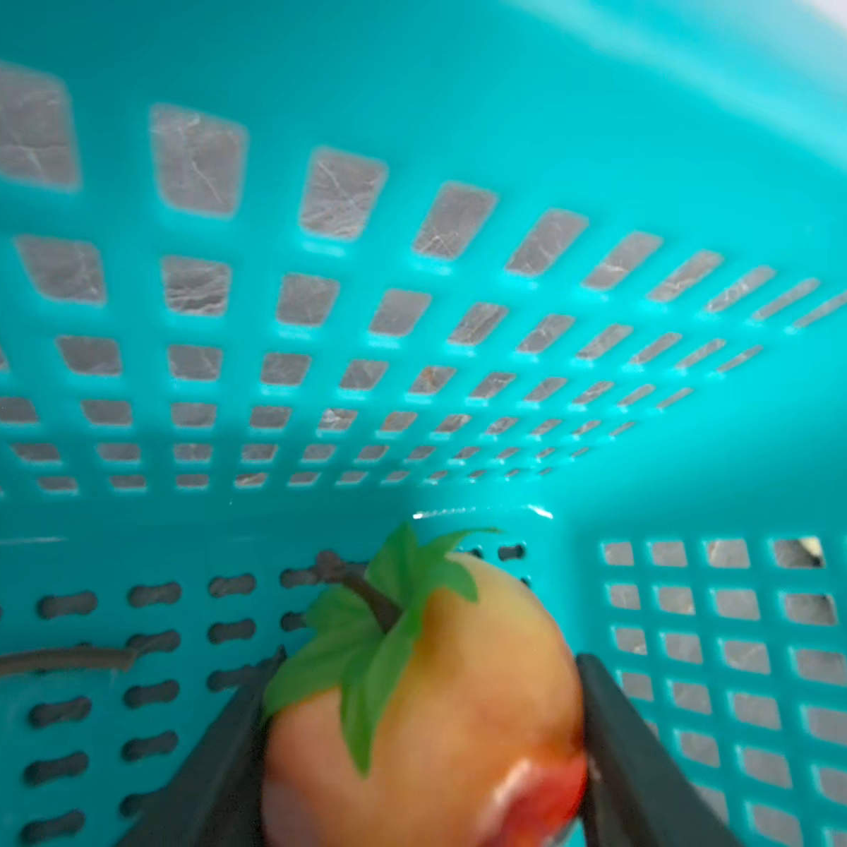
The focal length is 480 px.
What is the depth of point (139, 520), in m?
0.105
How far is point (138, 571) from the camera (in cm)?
10.5
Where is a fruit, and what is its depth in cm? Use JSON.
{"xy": [424, 739], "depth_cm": 6.8}
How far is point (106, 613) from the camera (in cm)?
10.1
